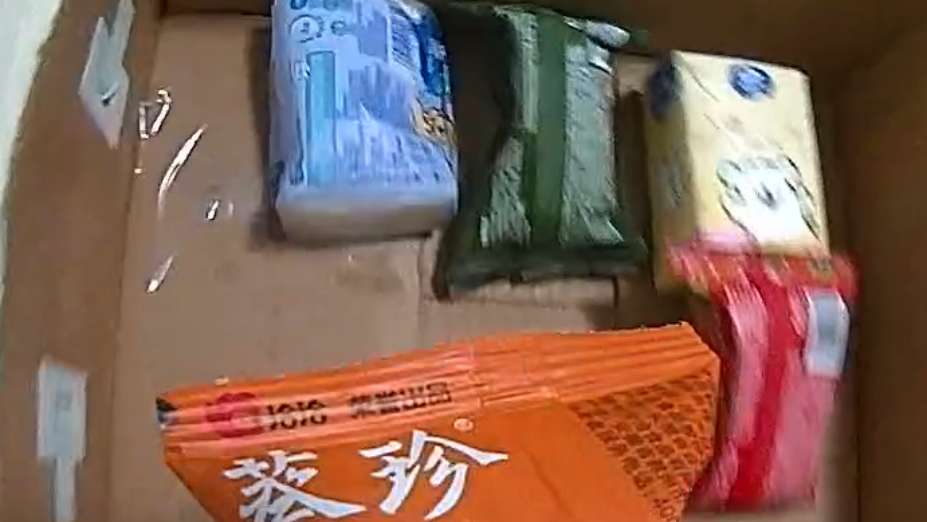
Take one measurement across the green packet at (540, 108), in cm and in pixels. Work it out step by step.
Physical span ~ 10.4 cm
Endpoints: (540, 7), (540, 279)
Apparent span = 279 - 7 = 272 px
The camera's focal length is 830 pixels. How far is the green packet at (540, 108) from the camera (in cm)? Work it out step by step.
Depth = focal length * physical span / apparent span = 830 * 10.4 / 272 = 31.7 cm
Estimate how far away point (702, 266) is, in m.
0.290
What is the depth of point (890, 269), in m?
0.333
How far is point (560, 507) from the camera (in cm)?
9.6
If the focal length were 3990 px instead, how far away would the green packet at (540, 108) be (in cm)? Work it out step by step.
Depth = focal length * physical span / apparent span = 3990 * 10.4 / 272 = 152.6 cm
